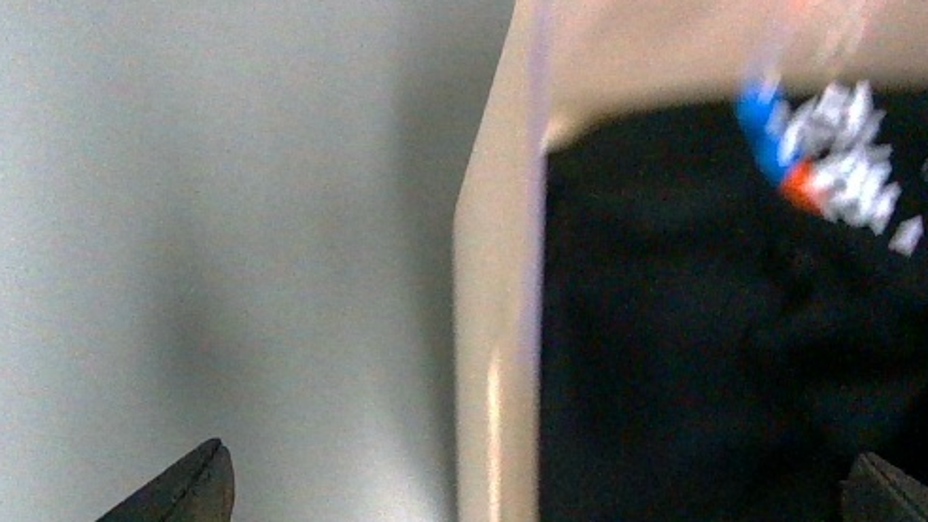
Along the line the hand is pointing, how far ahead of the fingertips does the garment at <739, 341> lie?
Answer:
Estimated 148 millimeters.
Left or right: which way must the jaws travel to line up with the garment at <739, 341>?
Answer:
I'm going with right.
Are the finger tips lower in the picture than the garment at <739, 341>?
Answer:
Yes.
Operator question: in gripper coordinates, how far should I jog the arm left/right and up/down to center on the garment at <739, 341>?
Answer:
Move 87 millimeters to the right and 68 millimeters down.
